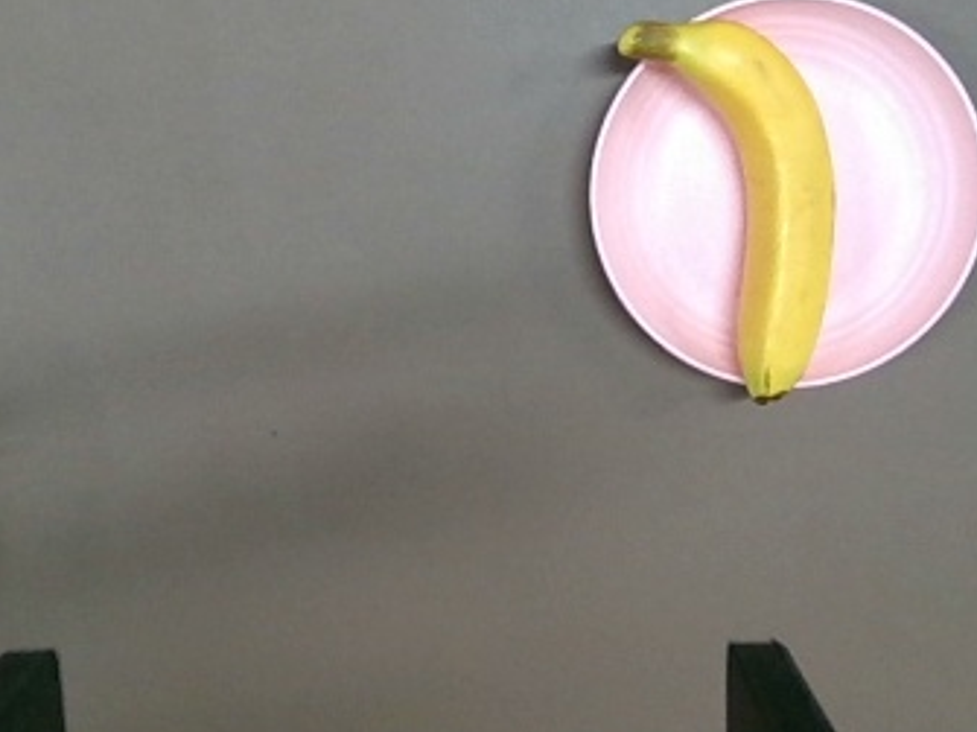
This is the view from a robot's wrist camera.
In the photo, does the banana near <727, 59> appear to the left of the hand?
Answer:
no
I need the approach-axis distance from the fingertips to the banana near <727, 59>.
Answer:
About 15.2 in along the axis.
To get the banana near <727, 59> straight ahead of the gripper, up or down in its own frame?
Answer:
Shift up.
